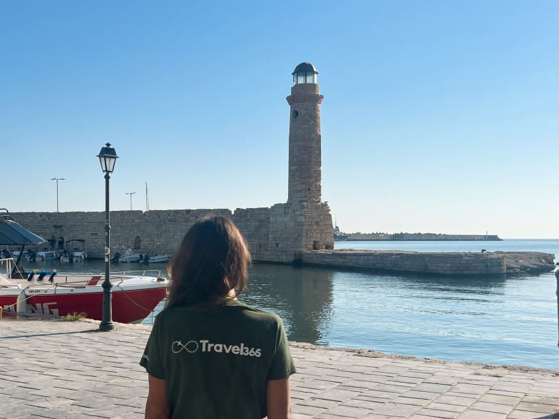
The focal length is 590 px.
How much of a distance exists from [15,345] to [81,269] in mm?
29579

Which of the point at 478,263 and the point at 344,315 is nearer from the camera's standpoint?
the point at 344,315

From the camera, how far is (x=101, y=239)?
146 ft

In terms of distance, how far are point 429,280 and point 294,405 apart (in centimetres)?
2735

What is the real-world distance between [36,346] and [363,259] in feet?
96.7

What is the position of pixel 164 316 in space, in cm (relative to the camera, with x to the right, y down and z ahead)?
(-34, 31, 169)

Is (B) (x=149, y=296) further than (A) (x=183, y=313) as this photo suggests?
Yes

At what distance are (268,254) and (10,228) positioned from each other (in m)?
26.4

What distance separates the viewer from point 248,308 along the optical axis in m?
1.72

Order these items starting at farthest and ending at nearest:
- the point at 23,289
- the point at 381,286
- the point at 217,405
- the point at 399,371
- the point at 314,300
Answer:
the point at 381,286 → the point at 314,300 → the point at 23,289 → the point at 399,371 → the point at 217,405

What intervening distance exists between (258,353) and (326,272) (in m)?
32.0

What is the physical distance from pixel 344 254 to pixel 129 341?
96.2 feet

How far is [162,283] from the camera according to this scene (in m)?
12.2

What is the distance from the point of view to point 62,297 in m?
11.0

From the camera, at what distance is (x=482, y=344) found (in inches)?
545

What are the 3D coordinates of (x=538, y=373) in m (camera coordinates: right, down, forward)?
(2.79, 1.79, 6.59)

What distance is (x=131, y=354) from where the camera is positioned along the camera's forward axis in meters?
6.89

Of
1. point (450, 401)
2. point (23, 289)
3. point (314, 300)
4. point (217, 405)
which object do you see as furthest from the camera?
point (314, 300)

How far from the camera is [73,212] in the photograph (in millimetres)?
45208

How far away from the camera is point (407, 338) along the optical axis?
14.3 metres

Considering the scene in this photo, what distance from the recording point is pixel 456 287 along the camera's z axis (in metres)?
28.0

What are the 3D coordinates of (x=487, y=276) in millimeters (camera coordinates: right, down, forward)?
(11357, 3771, 33522)

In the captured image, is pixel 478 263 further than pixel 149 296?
Yes
